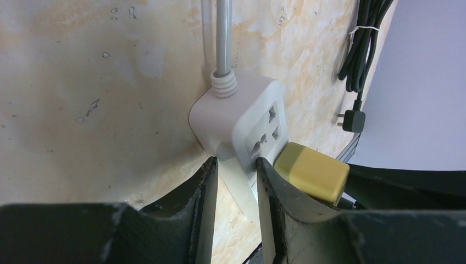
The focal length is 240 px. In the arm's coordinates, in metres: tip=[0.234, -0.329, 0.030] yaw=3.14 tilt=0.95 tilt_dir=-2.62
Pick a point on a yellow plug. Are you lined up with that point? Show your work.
Yellow plug: pixel (311, 170)
Spot straight below the gripper: (236, 162)
Offset right in the image ≈ 0.034 m
Offset up in the image ≈ -0.009 m
Image right, in the arm's axes = (cos(yaw), sin(yaw)) = (cos(3.14), sin(3.14)) = (-1.000, 0.002)
Image up, in the arm's axes = (-sin(yaw), cos(yaw)) = (-0.002, -1.000)
Move = offset right · image right + offset up · image up = 0.034 · (-1.000, 0.002) + (-0.009) · (-0.002, -1.000) = (-0.034, 0.009) m
Target = tip + move = (0.234, -0.329) + (-0.034, 0.009) = (0.200, -0.320) m
Distance to move = √((-0.034)² + 0.009²) = 0.035 m
Lined up (within 0.02 m)? 0.035 ≥ 0.02, so no
